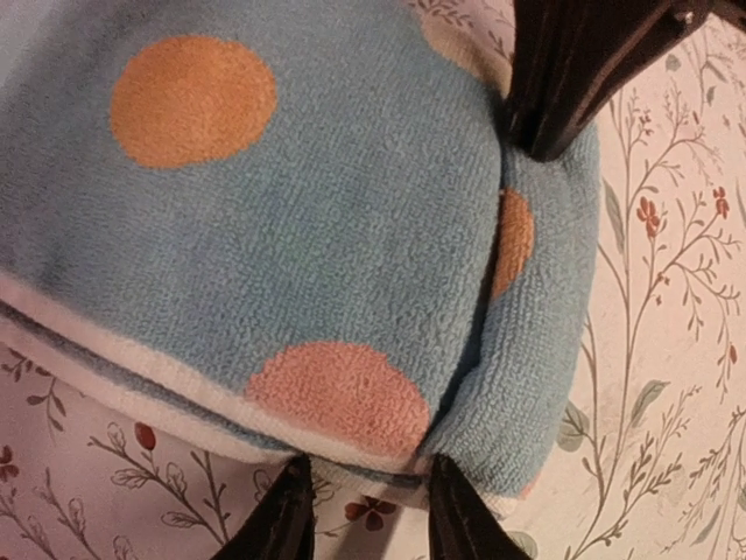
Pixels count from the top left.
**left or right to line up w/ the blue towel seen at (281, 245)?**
left

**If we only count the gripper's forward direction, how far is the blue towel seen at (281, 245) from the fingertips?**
19 millimeters

